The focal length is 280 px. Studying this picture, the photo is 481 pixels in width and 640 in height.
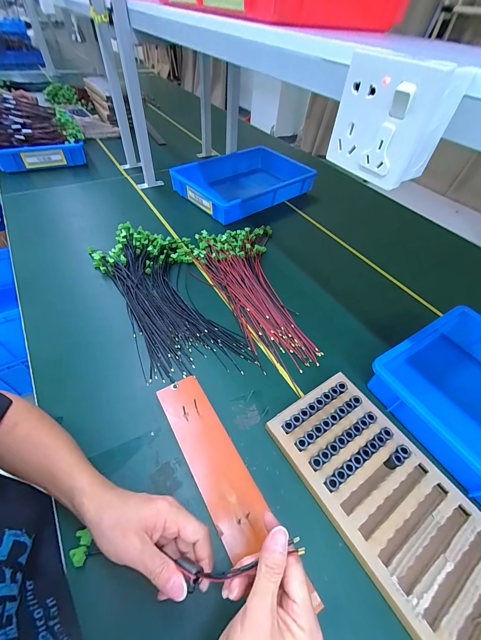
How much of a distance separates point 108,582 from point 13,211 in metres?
0.888

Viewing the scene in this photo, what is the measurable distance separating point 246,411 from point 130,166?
969mm

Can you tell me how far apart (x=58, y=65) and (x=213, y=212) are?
4.624 feet

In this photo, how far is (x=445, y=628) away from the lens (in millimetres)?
303

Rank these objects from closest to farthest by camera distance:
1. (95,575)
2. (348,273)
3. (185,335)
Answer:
1. (95,575)
2. (185,335)
3. (348,273)

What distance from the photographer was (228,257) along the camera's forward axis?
702 millimetres

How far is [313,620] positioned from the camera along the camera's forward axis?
0.229 metres

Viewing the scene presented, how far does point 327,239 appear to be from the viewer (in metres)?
0.848

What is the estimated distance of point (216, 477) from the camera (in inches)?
15.62

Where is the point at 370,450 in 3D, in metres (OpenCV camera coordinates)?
(0.194, 0.196, 0.412)

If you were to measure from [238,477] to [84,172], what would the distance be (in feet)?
3.257

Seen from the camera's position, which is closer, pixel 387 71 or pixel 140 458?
pixel 387 71

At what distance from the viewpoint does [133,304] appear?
582 millimetres

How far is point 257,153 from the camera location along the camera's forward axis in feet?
3.368

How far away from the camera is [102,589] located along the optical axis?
32.0cm

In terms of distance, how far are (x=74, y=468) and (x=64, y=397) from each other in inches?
8.89

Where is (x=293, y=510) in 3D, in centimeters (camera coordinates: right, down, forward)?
(7.4, 26.6, 38.3)

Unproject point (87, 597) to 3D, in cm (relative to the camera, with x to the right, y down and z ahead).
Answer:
(-17.4, 31.6, 31.3)

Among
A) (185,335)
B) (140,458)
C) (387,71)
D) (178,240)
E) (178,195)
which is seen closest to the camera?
(387,71)

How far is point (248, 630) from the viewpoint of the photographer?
0.733 feet

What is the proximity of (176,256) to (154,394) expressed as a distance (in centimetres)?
36.4

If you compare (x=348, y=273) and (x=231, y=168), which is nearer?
(x=348, y=273)

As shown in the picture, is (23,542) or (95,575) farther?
(95,575)
